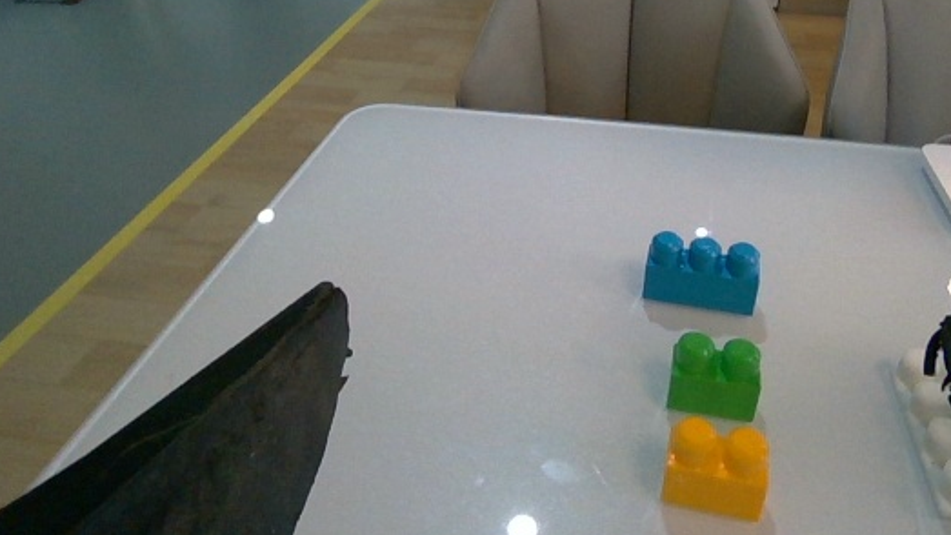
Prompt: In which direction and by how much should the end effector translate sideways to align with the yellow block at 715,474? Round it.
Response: right: 8cm

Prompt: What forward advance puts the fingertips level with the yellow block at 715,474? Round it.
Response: 21cm

